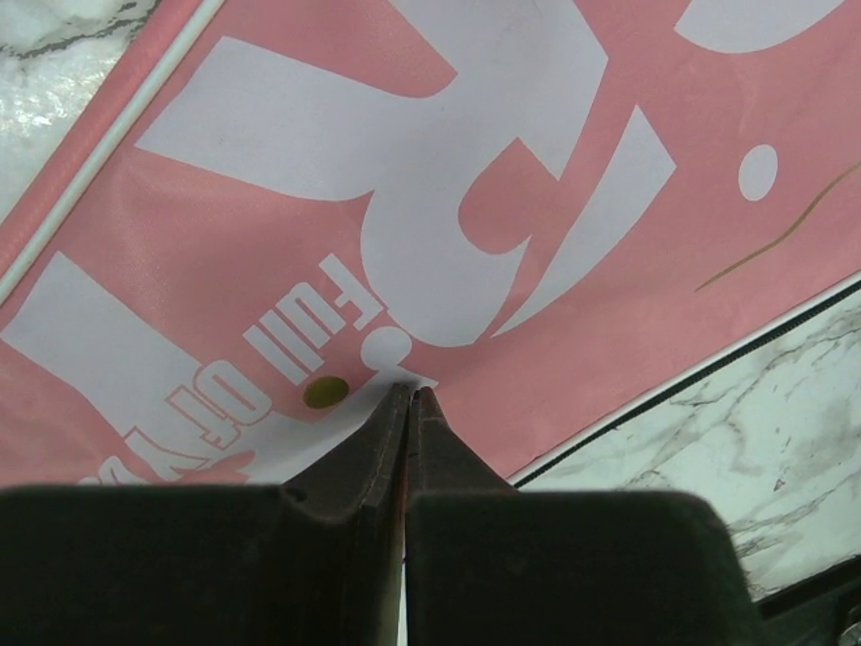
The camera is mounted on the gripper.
Input: For alignment with the pink bag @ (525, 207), would you move the gripper left or right?
Output: The lateral correction needed for the pink bag is to the right.
Input: The black zip strip @ (832, 302) is how far from the camera?
Output: In this image, the depth of the black zip strip @ (832, 302) is roughly 7.7 inches.
Input: how much do we shift the wrist sideways to center the fingers on the black zip strip @ (832, 302)
Output: The side-to-side move that centers the gripper on the black zip strip @ (832, 302) is 6.1 inches right.
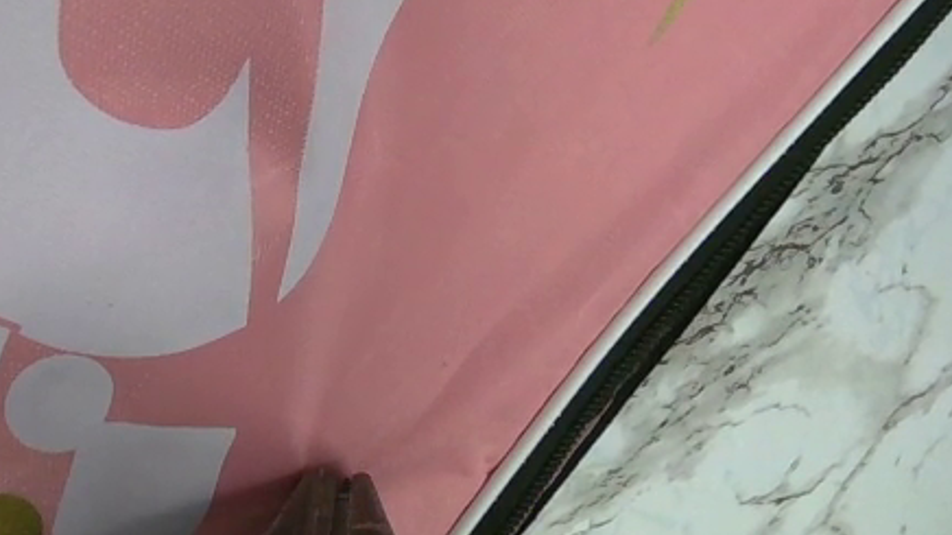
Input: For alignment with the black zip strip, would you move the gripper left or right?
Output: The lateral correction needed for the black zip strip is to the right.
Input: The black zip strip is how far from the camera?
Output: In this image, the depth of the black zip strip is roughly 6.8 inches.
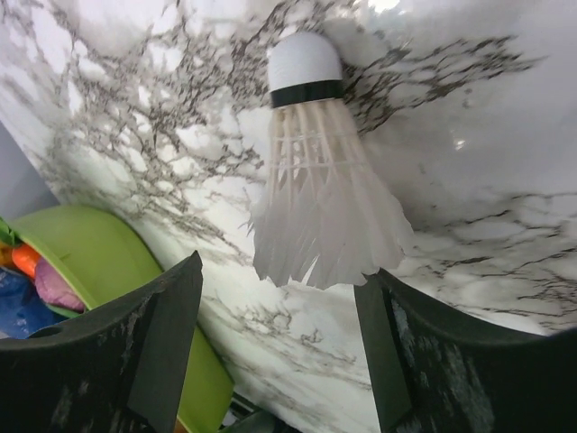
Input: For alignment with the shuttlecock, would you move the gripper left or right?
Output: The lateral correction needed for the shuttlecock is to the right.
Input: The shuttlecock is how far from the camera?
Output: In this image, the depth of the shuttlecock is roughly 4.8 inches.
